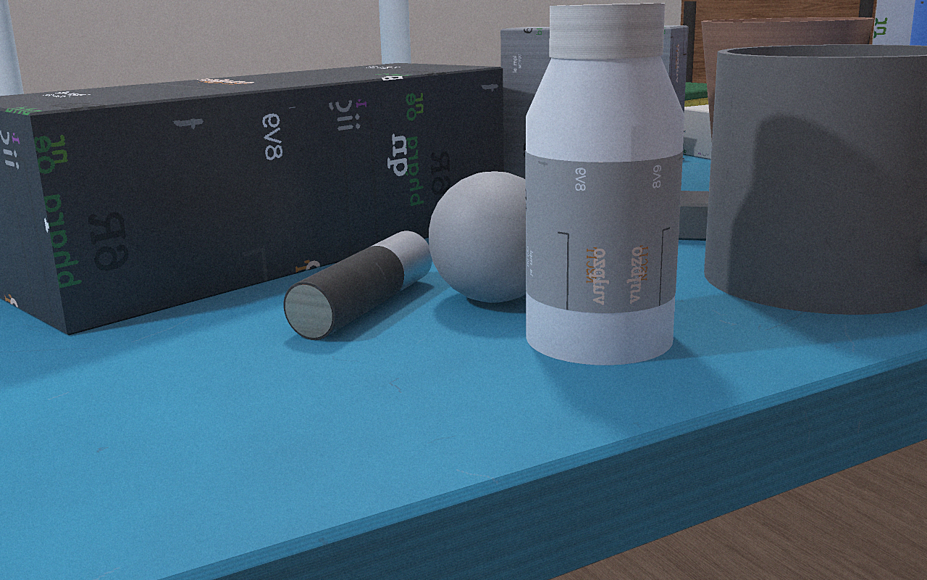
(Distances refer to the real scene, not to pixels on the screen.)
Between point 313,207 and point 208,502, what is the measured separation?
0.17 meters

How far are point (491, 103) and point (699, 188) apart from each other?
13.7 cm

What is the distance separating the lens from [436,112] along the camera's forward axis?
367mm

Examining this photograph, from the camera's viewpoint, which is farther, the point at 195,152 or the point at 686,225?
the point at 686,225

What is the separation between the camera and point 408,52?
742 millimetres

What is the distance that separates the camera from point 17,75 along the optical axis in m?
0.50

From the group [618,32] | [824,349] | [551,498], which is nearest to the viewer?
[551,498]

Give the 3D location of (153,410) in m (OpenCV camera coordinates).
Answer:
(-0.077, 0.030, 0.221)

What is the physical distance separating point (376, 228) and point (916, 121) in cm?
19.5

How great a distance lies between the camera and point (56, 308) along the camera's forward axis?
10.81 inches

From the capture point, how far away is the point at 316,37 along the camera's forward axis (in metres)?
3.85

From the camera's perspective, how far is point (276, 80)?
1.141 ft

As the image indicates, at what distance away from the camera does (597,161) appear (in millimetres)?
225

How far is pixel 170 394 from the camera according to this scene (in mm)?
230

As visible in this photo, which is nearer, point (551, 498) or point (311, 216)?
point (551, 498)

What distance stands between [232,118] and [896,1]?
0.29 meters

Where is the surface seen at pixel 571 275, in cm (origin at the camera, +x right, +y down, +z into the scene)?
(2.9, -0.4, 23.7)
